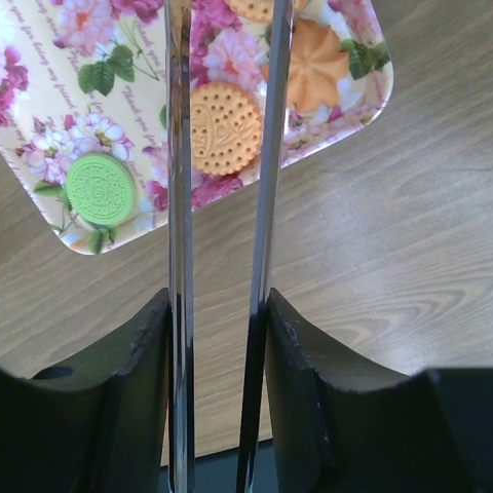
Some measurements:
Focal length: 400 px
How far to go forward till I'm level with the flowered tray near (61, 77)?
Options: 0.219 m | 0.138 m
0.138 m
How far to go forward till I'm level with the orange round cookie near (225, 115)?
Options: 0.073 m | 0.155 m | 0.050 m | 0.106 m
0.106 m
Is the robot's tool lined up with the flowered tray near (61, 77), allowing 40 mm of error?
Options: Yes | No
No
